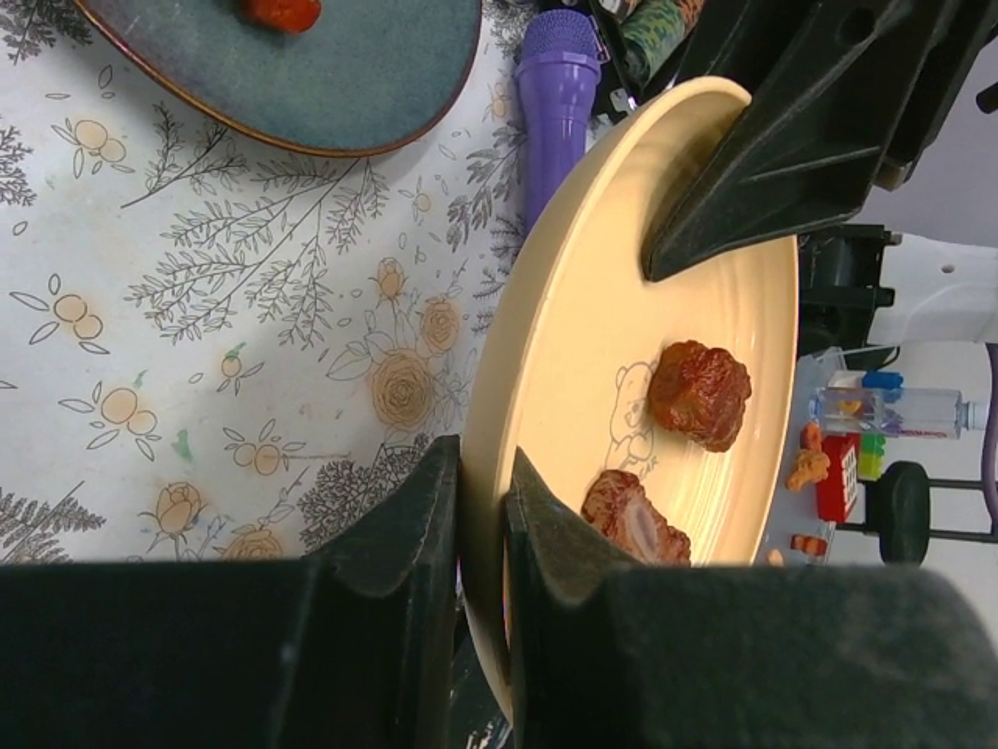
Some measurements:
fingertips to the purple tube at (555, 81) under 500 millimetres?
Yes
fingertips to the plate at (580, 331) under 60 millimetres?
Yes
